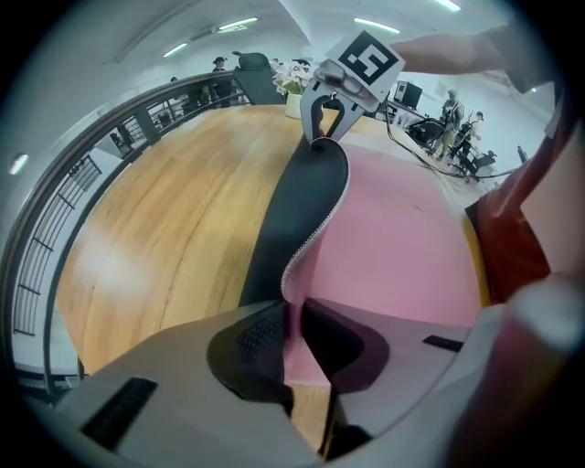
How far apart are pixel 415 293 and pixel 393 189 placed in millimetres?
177

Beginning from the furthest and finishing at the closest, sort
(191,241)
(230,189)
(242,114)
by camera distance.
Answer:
(242,114) → (230,189) → (191,241)

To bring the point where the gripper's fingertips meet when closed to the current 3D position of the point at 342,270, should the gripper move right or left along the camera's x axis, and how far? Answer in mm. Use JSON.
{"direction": "right", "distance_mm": 42}

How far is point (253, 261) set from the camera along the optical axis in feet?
0.454

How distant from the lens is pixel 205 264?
0.138 m

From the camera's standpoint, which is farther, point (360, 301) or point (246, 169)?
point (246, 169)

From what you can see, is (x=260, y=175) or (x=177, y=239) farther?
(x=260, y=175)

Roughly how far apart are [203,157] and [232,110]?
49.3cm

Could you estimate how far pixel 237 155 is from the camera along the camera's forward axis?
0.836ft

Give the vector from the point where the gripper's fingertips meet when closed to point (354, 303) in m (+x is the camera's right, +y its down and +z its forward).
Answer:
(0.057, 0.022, 0.019)

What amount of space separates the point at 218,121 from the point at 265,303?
0.640 meters

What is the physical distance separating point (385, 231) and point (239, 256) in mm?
185

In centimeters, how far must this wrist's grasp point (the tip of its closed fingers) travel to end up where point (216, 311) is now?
8.7

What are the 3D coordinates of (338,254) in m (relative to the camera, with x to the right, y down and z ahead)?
(0.047, 0.023, 0.138)

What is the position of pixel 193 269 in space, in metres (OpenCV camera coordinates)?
(-0.113, 0.042, 0.134)

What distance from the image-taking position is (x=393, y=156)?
0.937 feet

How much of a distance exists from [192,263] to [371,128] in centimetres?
65.5

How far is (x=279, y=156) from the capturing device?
9.85 inches

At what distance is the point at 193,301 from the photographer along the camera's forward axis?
0.384 feet

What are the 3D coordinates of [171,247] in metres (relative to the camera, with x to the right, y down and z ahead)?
(-0.159, 0.020, 0.146)

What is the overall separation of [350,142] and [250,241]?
35.1 centimetres

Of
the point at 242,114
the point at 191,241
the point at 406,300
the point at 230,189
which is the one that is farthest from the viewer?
the point at 242,114

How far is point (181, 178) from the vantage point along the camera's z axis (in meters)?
0.220

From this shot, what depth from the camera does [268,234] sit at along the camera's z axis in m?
0.149

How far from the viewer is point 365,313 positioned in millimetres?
69

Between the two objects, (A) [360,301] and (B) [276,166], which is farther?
(B) [276,166]

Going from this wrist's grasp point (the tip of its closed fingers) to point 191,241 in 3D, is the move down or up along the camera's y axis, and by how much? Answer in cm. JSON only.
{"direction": "up", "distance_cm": 4.1}
